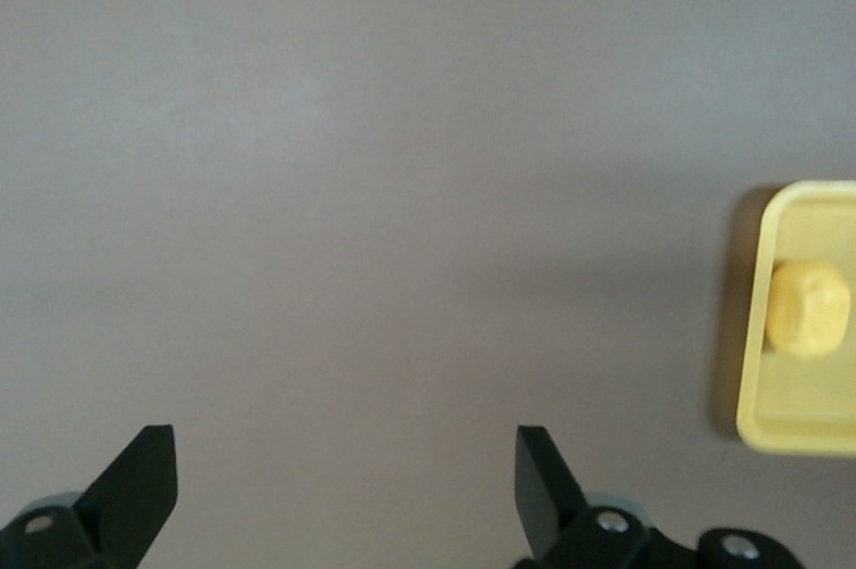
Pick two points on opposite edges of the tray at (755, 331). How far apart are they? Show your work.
Physical size ≈ 26.5 cm
Opposite edges: (796, 183), (796, 452)
Apparent size = 452 - 183 = 269 px
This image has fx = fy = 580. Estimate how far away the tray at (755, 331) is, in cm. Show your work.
Depth = focal length * physical size / apparent size = 580 * 26.5 / 269 = 57.1 cm
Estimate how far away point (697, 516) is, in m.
0.600
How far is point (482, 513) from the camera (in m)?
0.621
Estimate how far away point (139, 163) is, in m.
0.586
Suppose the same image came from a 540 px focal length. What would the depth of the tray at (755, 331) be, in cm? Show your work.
Depth = focal length * physical size / apparent size = 540 * 26.5 / 269 = 53.2 cm
